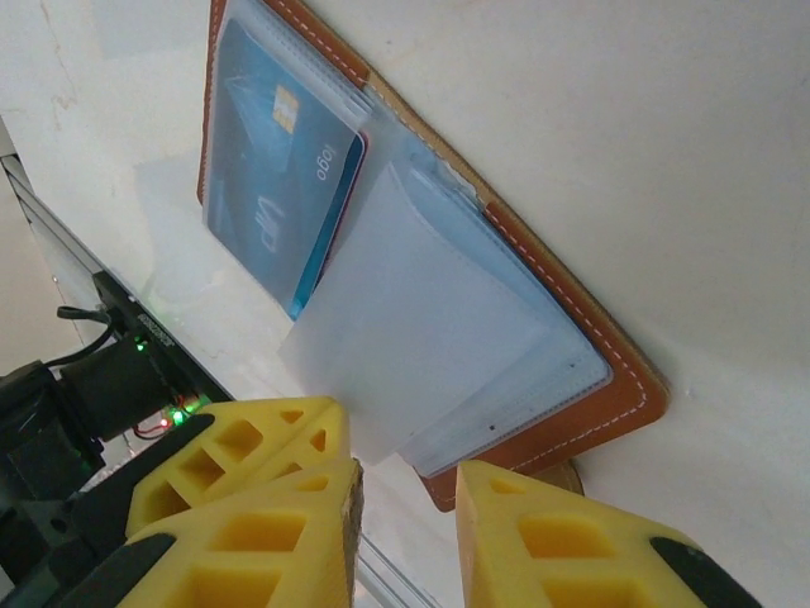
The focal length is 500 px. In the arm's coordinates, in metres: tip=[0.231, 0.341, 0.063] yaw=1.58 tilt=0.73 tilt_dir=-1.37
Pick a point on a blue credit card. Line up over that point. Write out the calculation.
Blue credit card: at (285, 158)
Where the gripper would land: (529, 366)
Gap right in the picture ≈ -0.083 m
Gap up in the picture ≈ 0.034 m
Picture right, in the arm's axes = (cos(yaw), sin(yaw)) = (cos(1.58), sin(1.58)) = (-0.009, 1.000)
Picture up, in the arm's axes = (-sin(yaw), cos(yaw)) = (-1.000, -0.009)
Move = gap right × picture right + gap up × picture up = -0.083 × (-0.009, 1.000) + 0.034 × (-1.000, -0.009) = (-0.033, -0.083) m
New position = tip + move = (0.231, 0.341) + (-0.033, -0.083) = (0.198, 0.258) m
Length of the move = √((-0.033)² + (-0.083)²) = 0.089 m
Lined up already (within 0.02 m)? 0.089 ≥ 0.02, so no
